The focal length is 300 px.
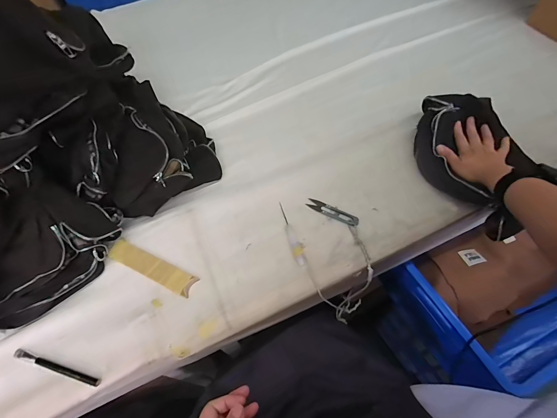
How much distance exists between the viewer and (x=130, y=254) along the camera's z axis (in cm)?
53.8

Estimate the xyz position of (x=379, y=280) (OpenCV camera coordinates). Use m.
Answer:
(0.272, 0.193, 0.812)

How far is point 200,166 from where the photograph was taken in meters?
0.619

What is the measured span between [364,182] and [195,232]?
348mm

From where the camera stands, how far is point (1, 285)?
49.1 cm

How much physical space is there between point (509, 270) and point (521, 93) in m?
0.599

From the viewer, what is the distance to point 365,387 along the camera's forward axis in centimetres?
50.8

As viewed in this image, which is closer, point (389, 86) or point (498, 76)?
point (498, 76)

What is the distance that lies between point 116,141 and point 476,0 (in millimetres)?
1227

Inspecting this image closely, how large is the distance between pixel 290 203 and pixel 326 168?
0.120m

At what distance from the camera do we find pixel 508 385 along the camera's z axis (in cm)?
51.3

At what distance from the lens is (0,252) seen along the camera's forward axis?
485 mm

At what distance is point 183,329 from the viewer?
46.4cm

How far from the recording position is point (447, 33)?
1.097 meters

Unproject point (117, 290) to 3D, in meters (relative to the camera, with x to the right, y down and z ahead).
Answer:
(-0.265, 0.134, 0.497)

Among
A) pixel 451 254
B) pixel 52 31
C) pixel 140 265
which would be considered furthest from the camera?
pixel 451 254

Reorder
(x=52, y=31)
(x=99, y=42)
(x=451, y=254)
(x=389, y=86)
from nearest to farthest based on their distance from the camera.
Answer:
1. (x=52, y=31)
2. (x=99, y=42)
3. (x=451, y=254)
4. (x=389, y=86)

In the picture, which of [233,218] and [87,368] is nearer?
[87,368]

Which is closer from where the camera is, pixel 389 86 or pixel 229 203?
pixel 229 203

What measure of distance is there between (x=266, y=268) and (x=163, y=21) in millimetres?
1012

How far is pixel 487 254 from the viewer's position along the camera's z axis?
2.371 feet

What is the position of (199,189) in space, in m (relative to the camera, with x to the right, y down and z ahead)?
(-0.166, -0.041, 0.626)

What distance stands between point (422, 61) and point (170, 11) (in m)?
0.956
